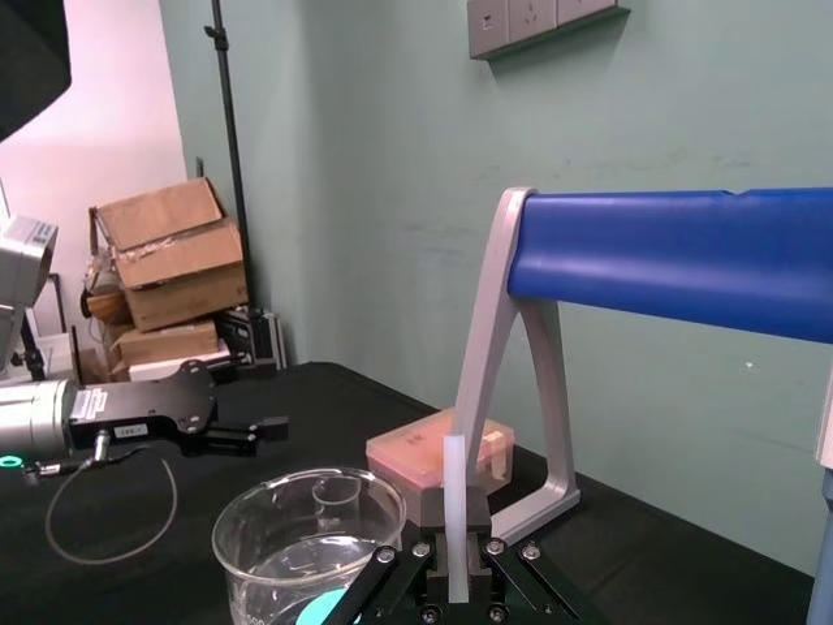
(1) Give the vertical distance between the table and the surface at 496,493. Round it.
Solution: approximately 0.00 metres
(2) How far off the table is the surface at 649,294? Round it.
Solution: approximately 0.21 metres
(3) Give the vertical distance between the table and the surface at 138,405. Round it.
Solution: approximately 0.13 metres
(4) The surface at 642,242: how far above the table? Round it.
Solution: approximately 0.24 metres
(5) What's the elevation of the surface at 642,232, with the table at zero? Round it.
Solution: approximately 0.25 metres
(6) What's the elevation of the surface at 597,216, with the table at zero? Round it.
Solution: approximately 0.26 metres
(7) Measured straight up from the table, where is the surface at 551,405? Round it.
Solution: approximately 0.10 metres
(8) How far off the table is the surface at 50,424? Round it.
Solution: approximately 0.13 metres
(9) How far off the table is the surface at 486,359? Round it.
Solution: approximately 0.16 metres
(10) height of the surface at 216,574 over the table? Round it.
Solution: approximately 0.00 metres
